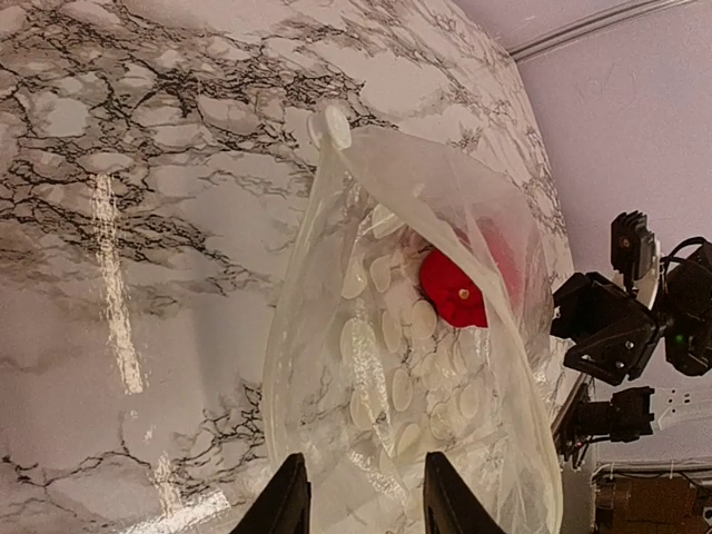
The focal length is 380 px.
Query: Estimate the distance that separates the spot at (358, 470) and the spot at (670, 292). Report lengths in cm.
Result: Estimated: 32.6 cm.
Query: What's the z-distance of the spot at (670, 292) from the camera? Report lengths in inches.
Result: That's 11.0 in.
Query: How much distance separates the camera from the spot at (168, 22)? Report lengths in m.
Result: Estimated at 0.163 m.
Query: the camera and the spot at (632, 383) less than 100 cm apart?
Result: Yes
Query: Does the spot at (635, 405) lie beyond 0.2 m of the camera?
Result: Yes
